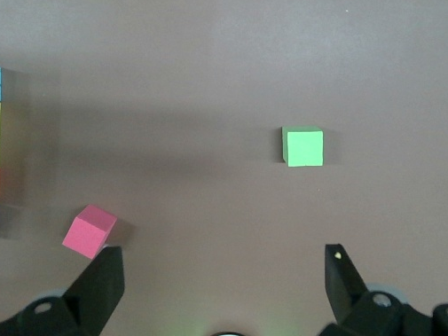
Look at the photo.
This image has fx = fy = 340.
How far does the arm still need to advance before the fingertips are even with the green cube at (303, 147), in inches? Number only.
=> 16.1
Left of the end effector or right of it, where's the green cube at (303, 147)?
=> right
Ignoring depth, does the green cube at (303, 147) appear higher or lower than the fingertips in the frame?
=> higher
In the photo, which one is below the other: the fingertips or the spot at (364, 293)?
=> the spot at (364, 293)
